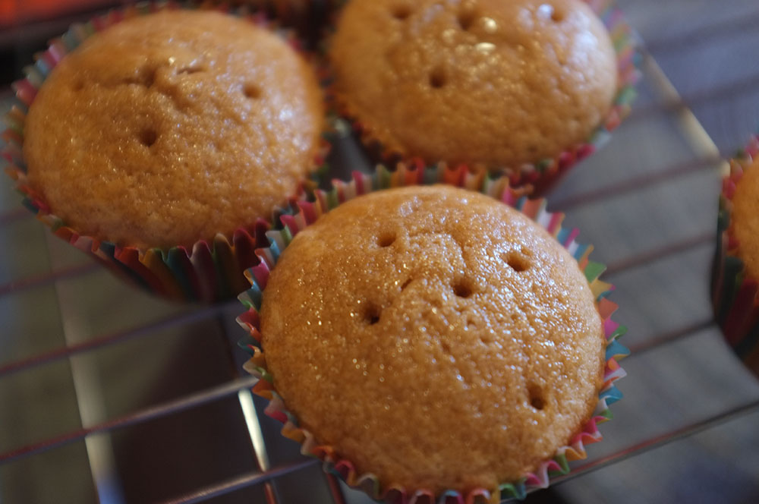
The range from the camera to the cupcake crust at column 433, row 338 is 19 cm.
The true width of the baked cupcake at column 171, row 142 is 7 cm.
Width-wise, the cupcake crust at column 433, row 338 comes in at 6 cm.
